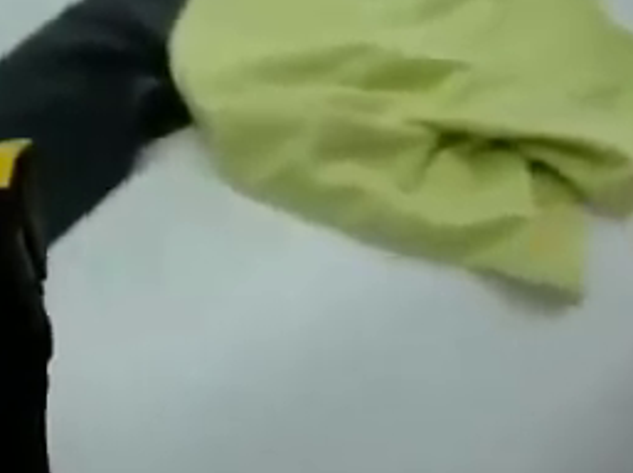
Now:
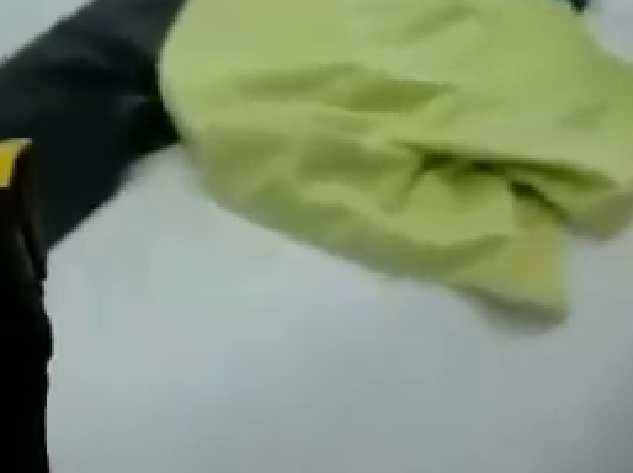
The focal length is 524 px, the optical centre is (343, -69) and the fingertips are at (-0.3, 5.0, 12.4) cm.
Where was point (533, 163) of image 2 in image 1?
[548, 140]
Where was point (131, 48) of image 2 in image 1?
[142, 29]
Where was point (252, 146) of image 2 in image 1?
[265, 130]
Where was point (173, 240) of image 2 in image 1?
[186, 225]
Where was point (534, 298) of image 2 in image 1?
[551, 279]
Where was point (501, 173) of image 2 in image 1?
[516, 150]
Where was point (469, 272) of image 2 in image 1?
[486, 253]
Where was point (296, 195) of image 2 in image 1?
[311, 178]
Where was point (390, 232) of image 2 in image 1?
[406, 213]
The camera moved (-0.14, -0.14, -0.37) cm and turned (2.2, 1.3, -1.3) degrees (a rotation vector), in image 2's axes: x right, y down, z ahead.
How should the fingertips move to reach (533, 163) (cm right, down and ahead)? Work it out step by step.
In image 1: (548, 140)
Lens distortion: too large to triangulate
Estimated depth ≈ 25.4 cm
Right of the camera ≈ 10.4 cm
Down from the camera ≈ 12.7 cm
From the fingertips = (right, down, depth) − fingertips = (10.4, 12.7, 25.4) − (-0.3, 5.0, 12.4) = (10.7, 7.7, 13.0) cm
Between the fingers? no
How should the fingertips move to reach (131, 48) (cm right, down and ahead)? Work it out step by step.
In image 1: (142, 29)
Lens distortion: too large to triangulate
Estimated depth ≈ 32.1 cm
Right of the camera ≈ -14.0 cm
Down from the camera ≈ 7.7 cm
From the fingertips = (right, down, depth) − fingertips = (-14.0, 7.7, 32.1) − (-0.3, 5.0, 12.4) = (-13.7, 2.7, 19.7) cm
Between the fingers? no
